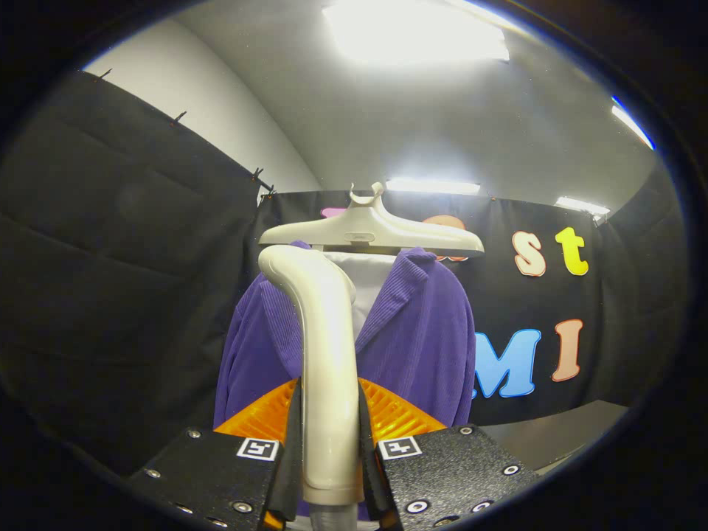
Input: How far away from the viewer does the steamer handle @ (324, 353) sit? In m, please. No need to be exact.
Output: 0.12 m from the camera.
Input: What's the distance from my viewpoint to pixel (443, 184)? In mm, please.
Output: Roughly 2699 mm.
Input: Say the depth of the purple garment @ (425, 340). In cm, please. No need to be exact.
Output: Roughly 27 cm.
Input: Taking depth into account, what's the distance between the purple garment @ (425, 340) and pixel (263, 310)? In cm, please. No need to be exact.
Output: It comes to 22 cm.
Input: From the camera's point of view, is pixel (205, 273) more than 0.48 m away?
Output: yes
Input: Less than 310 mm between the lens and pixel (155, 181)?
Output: no
